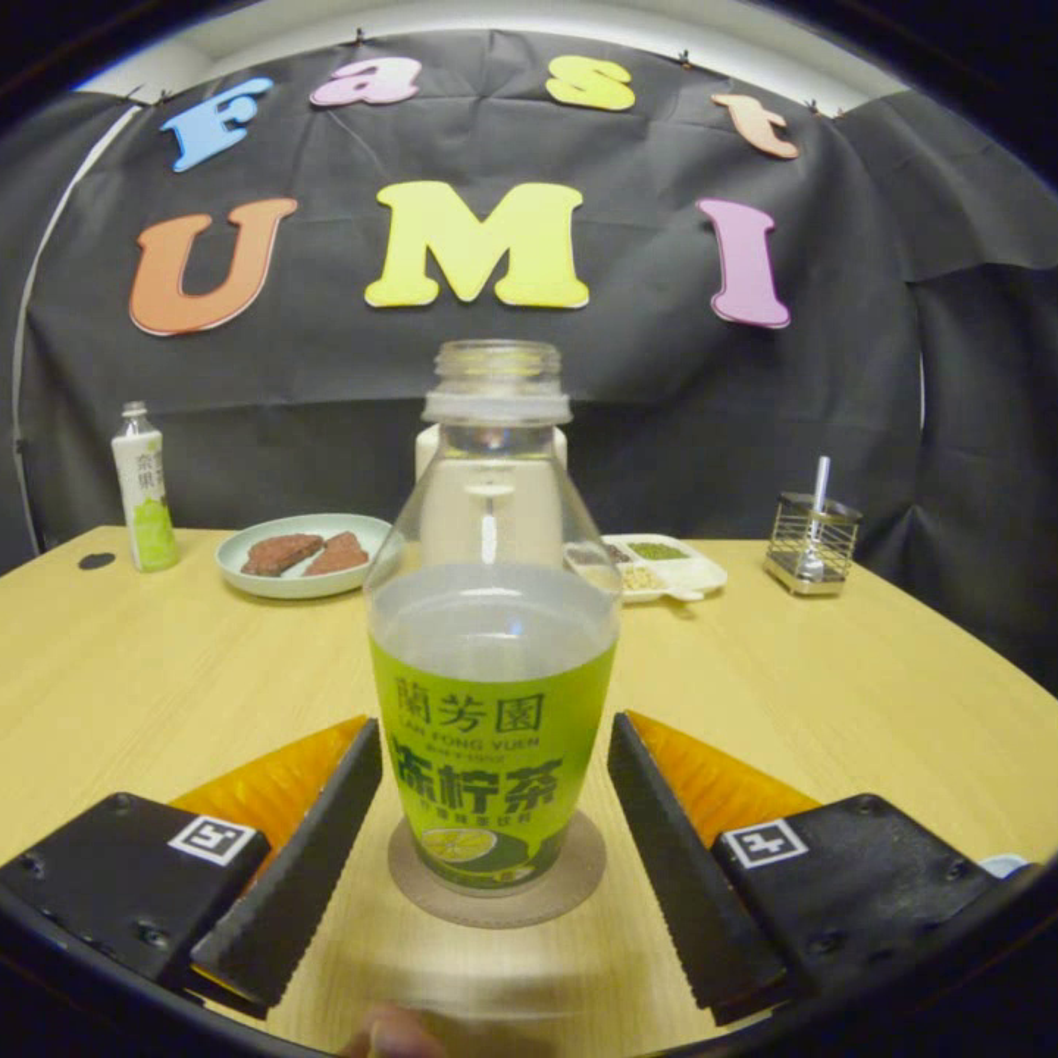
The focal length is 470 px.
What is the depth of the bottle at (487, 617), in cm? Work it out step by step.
Actual size ≈ 5.6 cm
Edge pixels: (368, 617), (617, 617)
Size in pixels = 617 - 368 = 249 px
Depth = focal length * actual size / size in pixels = 470 * 5.6 / 249 = 10.6 cm
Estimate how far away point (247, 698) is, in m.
0.245
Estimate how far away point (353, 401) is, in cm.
59.8
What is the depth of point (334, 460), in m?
0.619
